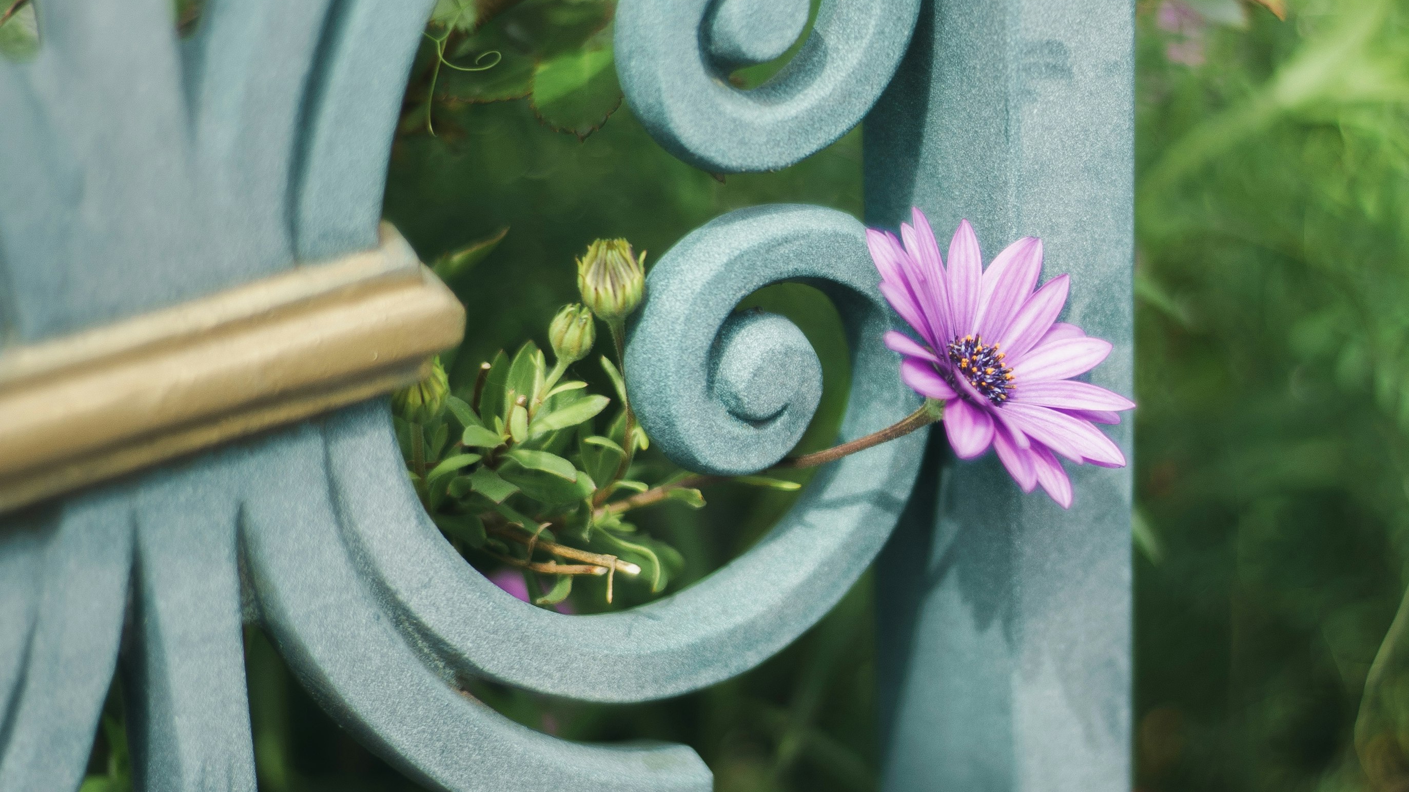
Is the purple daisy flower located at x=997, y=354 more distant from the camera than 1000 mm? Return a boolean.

False

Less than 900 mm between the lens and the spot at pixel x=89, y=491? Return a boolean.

True

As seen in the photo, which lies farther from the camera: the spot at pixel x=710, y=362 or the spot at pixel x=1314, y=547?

The spot at pixel x=1314, y=547

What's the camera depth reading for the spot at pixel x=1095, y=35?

About 629 mm

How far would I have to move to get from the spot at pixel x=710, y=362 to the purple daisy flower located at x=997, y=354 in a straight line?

About 55 mm

